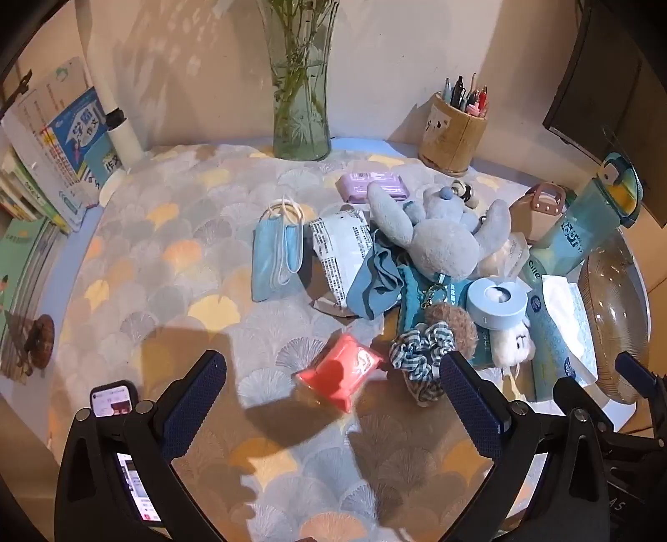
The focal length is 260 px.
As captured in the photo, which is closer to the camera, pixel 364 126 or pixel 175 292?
pixel 175 292

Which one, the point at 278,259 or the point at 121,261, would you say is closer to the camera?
the point at 278,259

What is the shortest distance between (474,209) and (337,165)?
0.210 metres

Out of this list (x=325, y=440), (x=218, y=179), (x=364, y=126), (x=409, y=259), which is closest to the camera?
(x=325, y=440)

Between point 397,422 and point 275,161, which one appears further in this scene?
point 275,161

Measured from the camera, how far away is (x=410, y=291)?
22.3cm

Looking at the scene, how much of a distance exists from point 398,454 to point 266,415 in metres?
0.121

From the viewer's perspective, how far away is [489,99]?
299 mm

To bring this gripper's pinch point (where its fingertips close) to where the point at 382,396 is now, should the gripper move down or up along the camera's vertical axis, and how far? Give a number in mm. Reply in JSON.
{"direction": "down", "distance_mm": 69}

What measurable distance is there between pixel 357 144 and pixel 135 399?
0.474 m

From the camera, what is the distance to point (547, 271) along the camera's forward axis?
0.242 m

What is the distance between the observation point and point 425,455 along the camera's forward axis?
0.179 m

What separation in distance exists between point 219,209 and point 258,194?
54 mm

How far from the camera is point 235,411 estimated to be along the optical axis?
193 mm

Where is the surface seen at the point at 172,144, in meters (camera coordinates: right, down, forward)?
(-0.308, -0.262, 0.381)

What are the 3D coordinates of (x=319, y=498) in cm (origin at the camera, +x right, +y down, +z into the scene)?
(-1.0, 18.7, 15.9)

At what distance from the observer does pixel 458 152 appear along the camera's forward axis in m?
0.322

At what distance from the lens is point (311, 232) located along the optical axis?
9.15 inches

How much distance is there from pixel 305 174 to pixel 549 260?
1.151 feet

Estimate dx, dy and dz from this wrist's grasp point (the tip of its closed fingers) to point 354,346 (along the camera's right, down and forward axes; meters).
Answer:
(0.019, 0.020, 0.072)

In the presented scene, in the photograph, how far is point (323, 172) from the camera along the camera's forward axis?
335 mm

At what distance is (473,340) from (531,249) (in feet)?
0.617

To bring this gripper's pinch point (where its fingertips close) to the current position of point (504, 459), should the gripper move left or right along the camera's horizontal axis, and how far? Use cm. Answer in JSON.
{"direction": "right", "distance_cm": 4.8}

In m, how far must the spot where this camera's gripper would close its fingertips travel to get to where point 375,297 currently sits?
0.089

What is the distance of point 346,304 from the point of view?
213mm

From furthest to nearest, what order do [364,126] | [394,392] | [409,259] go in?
1. [364,126]
2. [409,259]
3. [394,392]

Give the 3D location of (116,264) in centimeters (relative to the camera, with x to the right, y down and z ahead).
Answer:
(-28.4, -1.9, 25.3)
